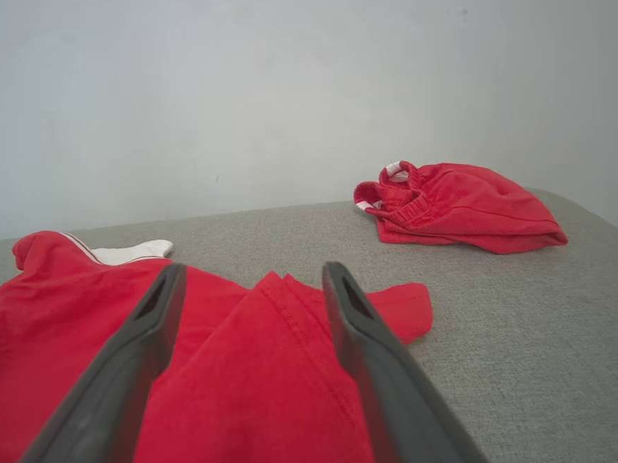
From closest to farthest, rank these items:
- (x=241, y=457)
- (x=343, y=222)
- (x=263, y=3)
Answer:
(x=241, y=457)
(x=343, y=222)
(x=263, y=3)

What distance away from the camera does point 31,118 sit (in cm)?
49.1

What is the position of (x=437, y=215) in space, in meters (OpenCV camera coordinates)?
(0.113, -0.014, 0.321)

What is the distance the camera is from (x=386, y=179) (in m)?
0.41

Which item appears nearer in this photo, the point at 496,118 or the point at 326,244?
the point at 326,244

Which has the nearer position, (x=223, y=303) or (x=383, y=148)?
(x=223, y=303)

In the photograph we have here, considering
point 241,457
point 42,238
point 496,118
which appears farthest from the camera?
point 496,118

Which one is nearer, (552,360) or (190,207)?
(552,360)

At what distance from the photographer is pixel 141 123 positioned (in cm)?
51.1

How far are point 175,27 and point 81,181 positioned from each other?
0.30 metres

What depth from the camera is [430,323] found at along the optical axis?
0.758ft

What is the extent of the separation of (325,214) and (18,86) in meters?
0.51

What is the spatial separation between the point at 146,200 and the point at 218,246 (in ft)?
0.97

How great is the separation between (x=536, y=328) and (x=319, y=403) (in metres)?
0.16

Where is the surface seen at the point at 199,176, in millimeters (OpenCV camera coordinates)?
(-183, -93, 560)

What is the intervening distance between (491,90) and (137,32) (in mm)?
516

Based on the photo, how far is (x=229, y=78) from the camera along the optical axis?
0.49 m

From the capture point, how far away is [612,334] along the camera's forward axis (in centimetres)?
23.6

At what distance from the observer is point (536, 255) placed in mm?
317

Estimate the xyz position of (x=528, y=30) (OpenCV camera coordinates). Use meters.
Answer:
(0.298, -0.274, 0.495)

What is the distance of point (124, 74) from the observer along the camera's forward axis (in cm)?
47.7

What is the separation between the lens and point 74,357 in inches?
8.74

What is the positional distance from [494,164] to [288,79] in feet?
1.16
